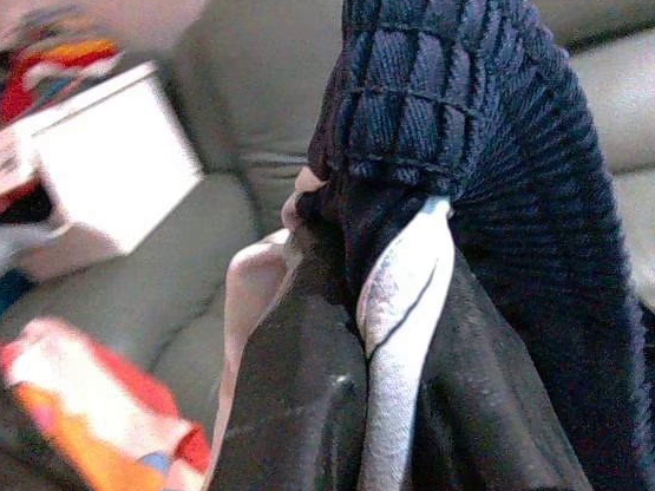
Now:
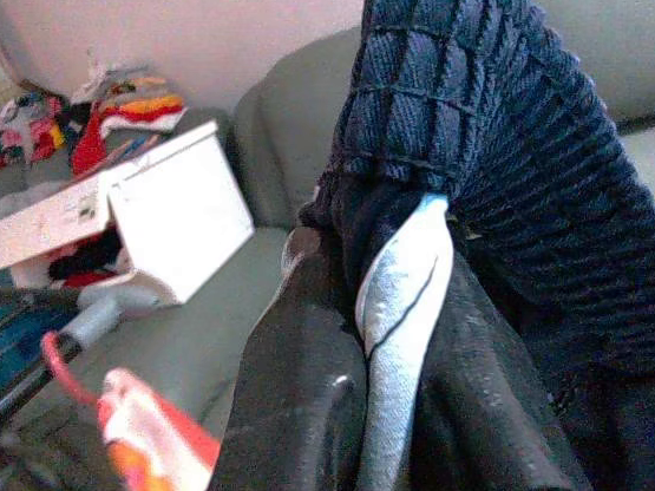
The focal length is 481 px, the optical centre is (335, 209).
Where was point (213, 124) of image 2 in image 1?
[147, 66]
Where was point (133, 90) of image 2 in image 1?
[58, 34]
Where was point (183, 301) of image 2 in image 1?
[128, 251]
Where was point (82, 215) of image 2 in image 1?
[2, 168]
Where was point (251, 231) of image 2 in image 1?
[199, 178]
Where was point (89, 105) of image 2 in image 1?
[11, 53]
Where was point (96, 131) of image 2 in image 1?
[20, 81]
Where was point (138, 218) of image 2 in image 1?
[69, 169]
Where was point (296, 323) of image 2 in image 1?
on the gripper
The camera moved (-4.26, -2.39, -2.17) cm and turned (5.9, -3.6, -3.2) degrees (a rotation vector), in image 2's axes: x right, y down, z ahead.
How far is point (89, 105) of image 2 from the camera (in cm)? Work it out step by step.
Same point in image 1: (11, 53)
Lens distortion: small
With the camera's turn undone = (11, 53) rotated by (-5.9, 3.6, 3.2) degrees = (69, 95)
Disparity in x = 69 - 89 = -20 px
Pixels from centre = 69 - 335 = -266 px
Depth = (focal length * move right - pixels from centre * move ahead) / disparity = (481 * (-4.26) - (-266) * (-2.17)) / (-20) = (-2049.06 - 577.22) / (-20) = -2626.28 / (-20) = 131.3 cm
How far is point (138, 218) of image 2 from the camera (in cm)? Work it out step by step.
Same point in image 1: (69, 169)
Lens distortion: small
With the camera's turn undone = (69, 169) rotated by (-5.9, 3.6, 3.2) degrees = (109, 206)
Disparity in x = 109 - 138 = -29 px
Pixels from centre = 109 - 335 = -226 px
Depth = (focal length * move right - pixels from centre * move ahead) / disparity = (481 * (-4.26) - (-226) * (-2.17)) / (-29) = (-2049.06 - 490.42) / (-29) = -2539.48 / (-29) = 87.6 cm
